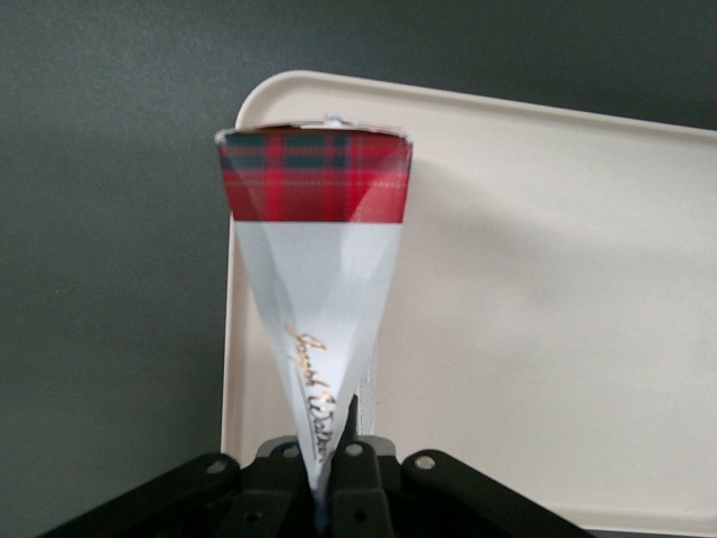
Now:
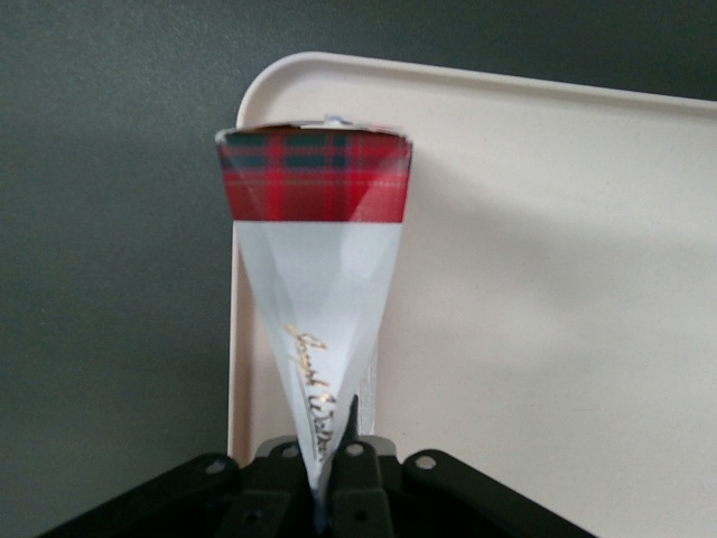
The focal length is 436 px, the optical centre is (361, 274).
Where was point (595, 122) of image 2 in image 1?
[541, 135]
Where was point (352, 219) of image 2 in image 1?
moved
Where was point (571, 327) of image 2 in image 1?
[523, 311]
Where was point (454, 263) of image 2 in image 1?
[422, 254]
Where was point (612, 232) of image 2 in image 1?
[556, 229]
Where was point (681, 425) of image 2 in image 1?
[616, 396]
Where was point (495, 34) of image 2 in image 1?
[457, 58]
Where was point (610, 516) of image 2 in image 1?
[557, 477]
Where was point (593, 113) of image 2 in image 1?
[539, 127]
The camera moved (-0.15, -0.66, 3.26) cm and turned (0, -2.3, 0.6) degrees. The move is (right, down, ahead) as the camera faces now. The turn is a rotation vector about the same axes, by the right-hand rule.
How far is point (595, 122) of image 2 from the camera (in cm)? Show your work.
In image 1: (541, 135)
Lens distortion: small
Corrected for the turn = (541, 135) rotated by (0, 2.3, -0.6) degrees = (560, 131)
Disparity in x = 560 - 595 = -35 px
Pixels from centre = 560 - 361 = 199 px
Depth = (focal length · move right - pixels from centre · move ahead) / disparity = (436 · (-0.15) - 199 · 3.26) / (-35) = (-65.4 - 648.74) / (-35) = -714.14 / (-35) = 20.4 cm
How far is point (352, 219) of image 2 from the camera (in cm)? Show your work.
In image 1: it moved, so can't triangulate
Depth by eye ≈ 11.1 cm
